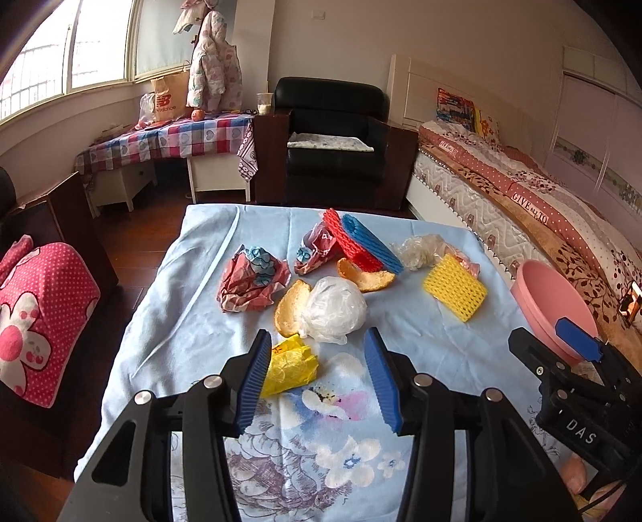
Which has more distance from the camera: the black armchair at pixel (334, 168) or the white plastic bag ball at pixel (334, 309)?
The black armchair
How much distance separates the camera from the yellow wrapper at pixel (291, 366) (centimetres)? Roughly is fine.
Approximately 19 centimetres
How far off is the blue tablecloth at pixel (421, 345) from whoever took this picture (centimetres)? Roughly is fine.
Approximately 24 centimetres
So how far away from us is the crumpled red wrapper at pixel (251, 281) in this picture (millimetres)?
Approximately 261 millimetres
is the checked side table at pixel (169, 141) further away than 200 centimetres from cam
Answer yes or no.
No
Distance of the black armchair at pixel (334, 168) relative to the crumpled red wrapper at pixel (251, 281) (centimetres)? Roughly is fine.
Approximately 116 centimetres
